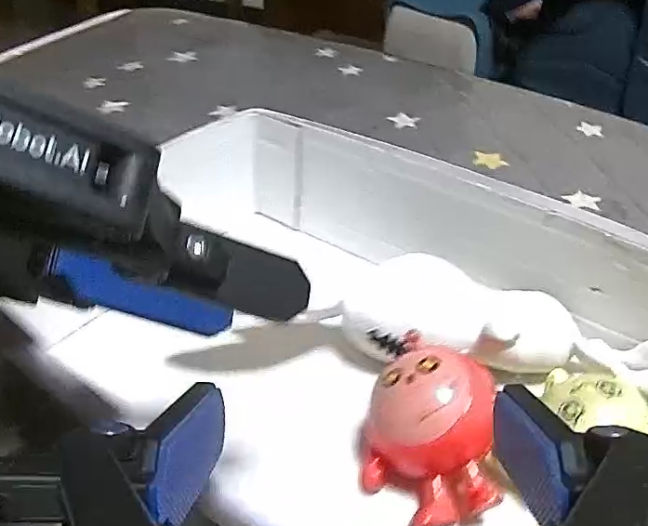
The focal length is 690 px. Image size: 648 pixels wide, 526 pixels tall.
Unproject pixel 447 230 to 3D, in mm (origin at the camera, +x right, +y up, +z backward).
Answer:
(59, 15, -327)

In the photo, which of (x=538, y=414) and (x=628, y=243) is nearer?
(x=538, y=414)

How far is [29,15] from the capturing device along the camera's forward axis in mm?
3100

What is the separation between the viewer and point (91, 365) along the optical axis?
1.006ft

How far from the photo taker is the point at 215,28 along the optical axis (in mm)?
714

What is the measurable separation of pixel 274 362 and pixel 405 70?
37.9 cm

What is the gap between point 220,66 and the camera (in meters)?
0.613

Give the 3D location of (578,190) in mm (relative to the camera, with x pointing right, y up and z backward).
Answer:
(168, 48, -434)

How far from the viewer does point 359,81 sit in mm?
580

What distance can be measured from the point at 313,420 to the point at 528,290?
116 mm

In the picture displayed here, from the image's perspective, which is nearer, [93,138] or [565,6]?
[93,138]

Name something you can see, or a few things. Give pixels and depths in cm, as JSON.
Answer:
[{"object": "green toy", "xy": [601, 396], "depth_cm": 22.4}, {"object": "dark backpack", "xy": [601, 24], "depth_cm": 115.6}, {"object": "white plush rabbit", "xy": [508, 312], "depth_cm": 27.8}]

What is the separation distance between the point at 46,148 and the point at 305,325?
216 millimetres

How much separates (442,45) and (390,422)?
1127mm

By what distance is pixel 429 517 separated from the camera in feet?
0.755

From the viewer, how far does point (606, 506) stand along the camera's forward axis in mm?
74

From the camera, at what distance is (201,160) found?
1.159 feet

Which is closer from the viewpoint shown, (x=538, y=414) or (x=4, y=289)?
(x=538, y=414)
